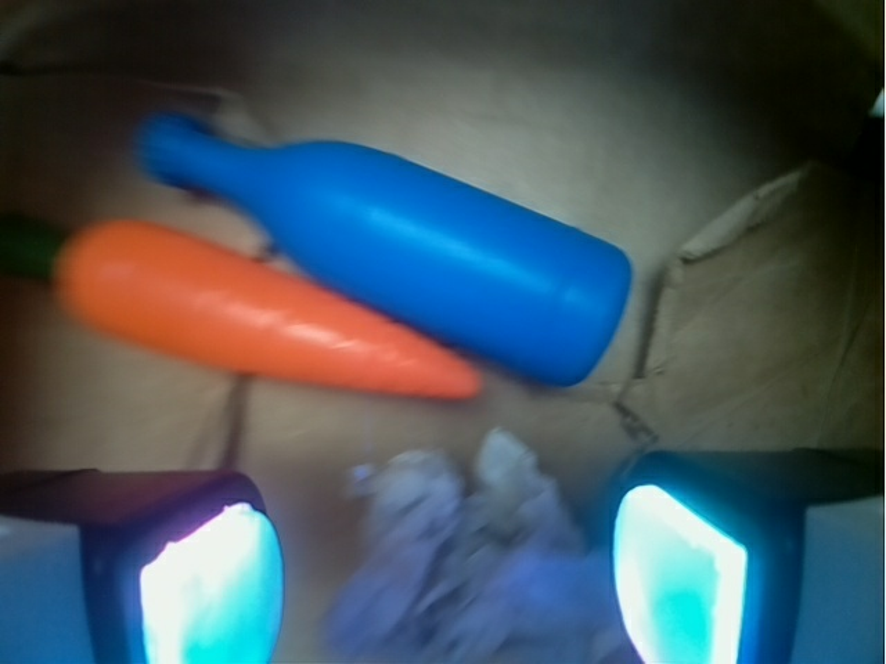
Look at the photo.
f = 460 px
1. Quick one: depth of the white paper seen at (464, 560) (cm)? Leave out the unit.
8.3
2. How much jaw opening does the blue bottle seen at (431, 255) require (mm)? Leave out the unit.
31
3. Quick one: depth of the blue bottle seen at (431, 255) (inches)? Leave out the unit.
3.6
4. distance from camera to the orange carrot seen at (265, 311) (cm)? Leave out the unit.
9.5
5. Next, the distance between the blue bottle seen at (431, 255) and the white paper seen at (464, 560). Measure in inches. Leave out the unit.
2.3
